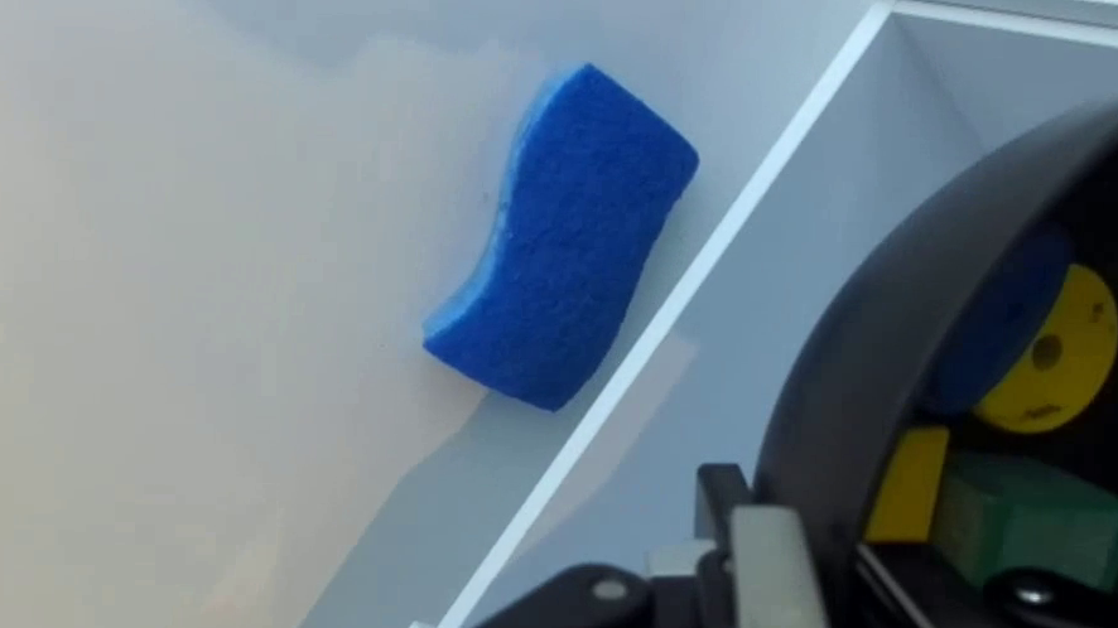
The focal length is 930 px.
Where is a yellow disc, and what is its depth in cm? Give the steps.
Location: (1047, 389)
Opposite edges: (1014, 432), (1109, 293)
Span in pixels = sqrt((1109 - 1014)**2 + (432 - 293)**2) = 168 px
Real span ~ 3.2 cm
Depth = focal length * real span / span in pixels = 930 * 3.2 / 168 = 17.7 cm
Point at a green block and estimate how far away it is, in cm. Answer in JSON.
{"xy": [1025, 517], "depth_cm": 16.6}
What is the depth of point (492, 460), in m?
0.364
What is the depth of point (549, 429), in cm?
36.5
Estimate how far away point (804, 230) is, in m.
0.302
